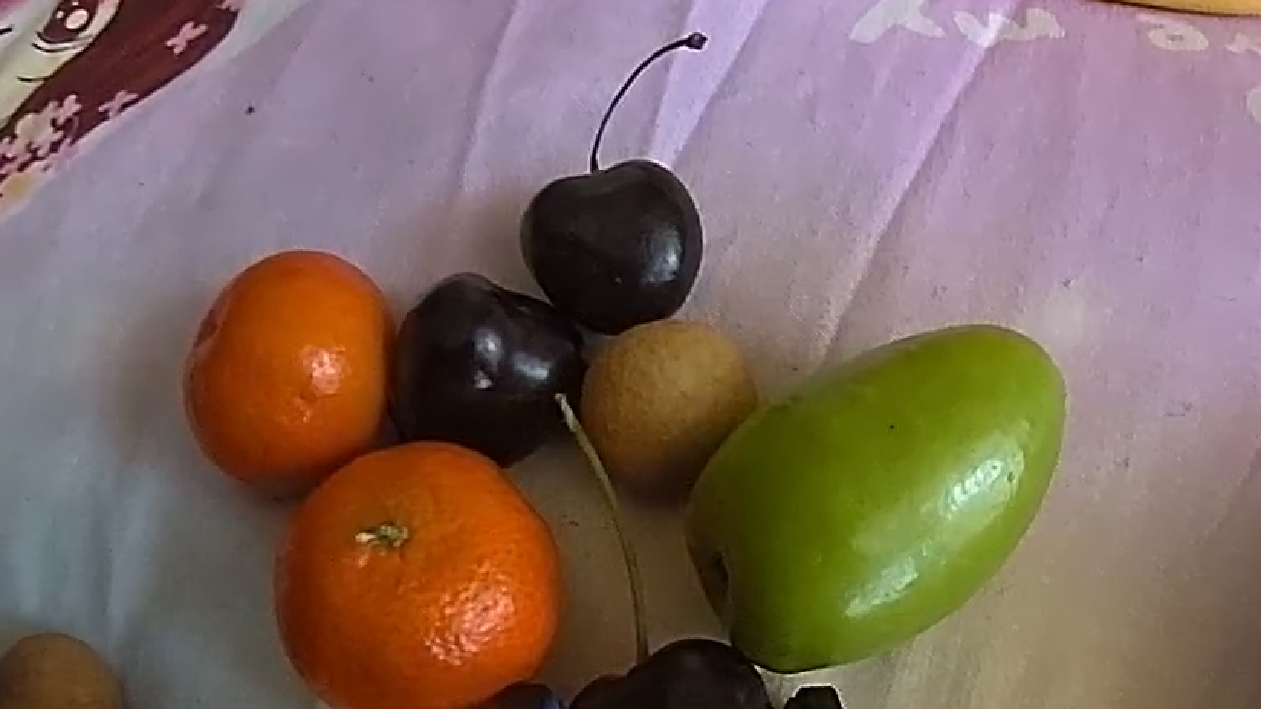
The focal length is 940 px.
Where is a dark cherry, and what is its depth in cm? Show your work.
Position in the image: (488, 362)
Opposite edges: (397, 345), (578, 392)
Apparent span = sqrt((578 - 397)^2 + (392 - 345)^2) = 187 px
Actual span ≈ 2.8 cm
Depth = focal length * actual span / apparent span = 940 * 2.8 / 187 = 14.1 cm
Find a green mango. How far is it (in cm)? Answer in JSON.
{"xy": [878, 494], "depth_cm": 11.1}
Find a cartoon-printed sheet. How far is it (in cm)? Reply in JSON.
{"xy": [130, 25], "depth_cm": 19.9}
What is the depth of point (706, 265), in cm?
15.4
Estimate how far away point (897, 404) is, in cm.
11.4
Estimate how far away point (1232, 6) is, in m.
0.16
